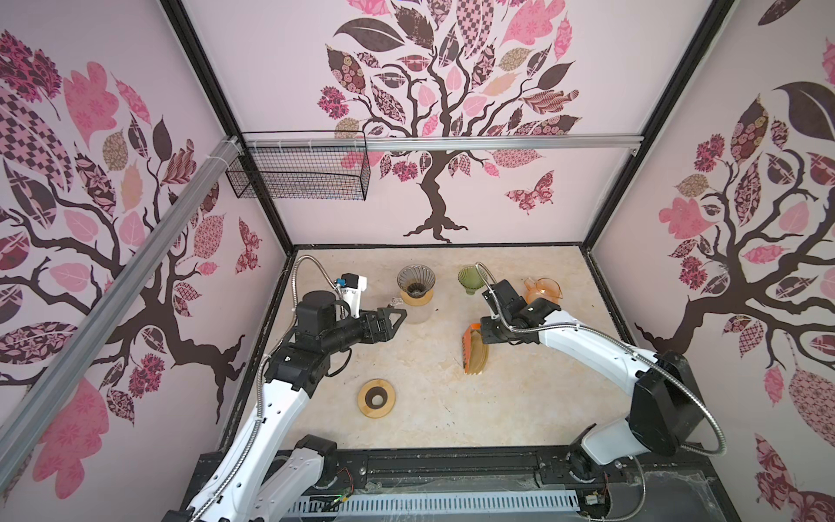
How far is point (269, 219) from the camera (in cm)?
110.8
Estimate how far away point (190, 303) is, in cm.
74.7
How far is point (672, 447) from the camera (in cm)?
43.3
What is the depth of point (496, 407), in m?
0.850
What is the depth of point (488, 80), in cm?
83.0
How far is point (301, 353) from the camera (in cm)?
52.1
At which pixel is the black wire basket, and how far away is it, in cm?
(270, 164), 95.9 cm
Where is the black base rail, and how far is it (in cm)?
(401, 470), 76.2 cm
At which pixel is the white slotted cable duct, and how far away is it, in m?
(560, 499), 0.722 m
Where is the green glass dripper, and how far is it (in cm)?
(472, 278), 106.8 cm
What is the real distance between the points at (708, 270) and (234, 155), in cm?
125.6
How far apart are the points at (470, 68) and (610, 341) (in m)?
0.726
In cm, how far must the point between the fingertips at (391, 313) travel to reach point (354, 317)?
10.8
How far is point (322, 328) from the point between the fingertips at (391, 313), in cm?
20.3
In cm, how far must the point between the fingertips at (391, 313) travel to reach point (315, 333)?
21.9
